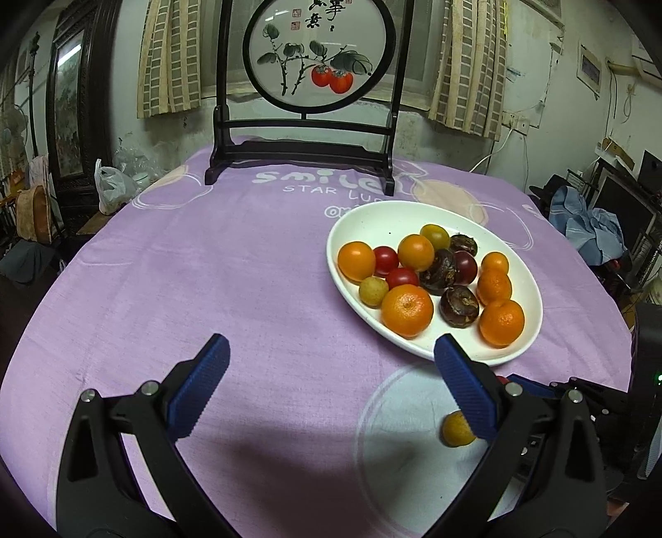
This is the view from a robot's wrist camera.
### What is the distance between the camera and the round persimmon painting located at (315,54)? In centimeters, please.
33.8 centimeters.

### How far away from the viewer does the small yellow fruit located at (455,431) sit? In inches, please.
5.1 inches.

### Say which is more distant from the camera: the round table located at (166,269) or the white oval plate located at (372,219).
The white oval plate.

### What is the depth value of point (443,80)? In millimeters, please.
707 millimeters.

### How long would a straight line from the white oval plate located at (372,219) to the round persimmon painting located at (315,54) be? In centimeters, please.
32.4 centimeters.

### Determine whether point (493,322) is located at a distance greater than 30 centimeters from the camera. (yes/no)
No.

